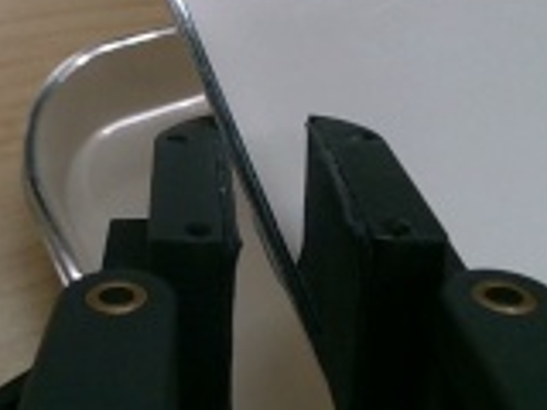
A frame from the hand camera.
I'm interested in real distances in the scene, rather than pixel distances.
How far is point 545,83 from point 15,193? Roughly is fine.
Estimated: 12 cm.
Where along the depth axis is point 158,56, counting from the camera? Roughly is fine.
It's roughly 16 cm from the lens.
What's the as-the-crow-flies distance from point 483,32 to point 158,56? Roughly is fine.
Around 7 cm, point to point.
Say how far point 535,76 is from point 59,42. Roughly is fine.
Looks like 11 cm.
Find the depth of point 535,76. Roughly is fine.
Roughly 17 cm.
Depth reading at point 483,32? Roughly is fine.
Around 17 cm.
Work out whether point 59,42 or point 15,193 is the more distant one.
Point 59,42, I'd say.
Is point 370,210 further back in the scene than point 545,83? (yes/no)
No
